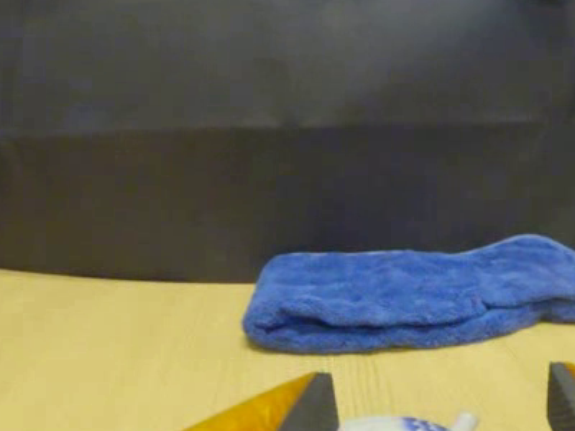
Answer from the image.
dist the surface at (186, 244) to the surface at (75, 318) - 16.1 centimeters.
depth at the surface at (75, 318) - 42.8 centimeters.
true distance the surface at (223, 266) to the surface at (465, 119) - 33.5 centimeters.
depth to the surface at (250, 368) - 34.7 centimeters.
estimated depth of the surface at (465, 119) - 48.0 centimeters.
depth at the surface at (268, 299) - 41.6 centimeters.
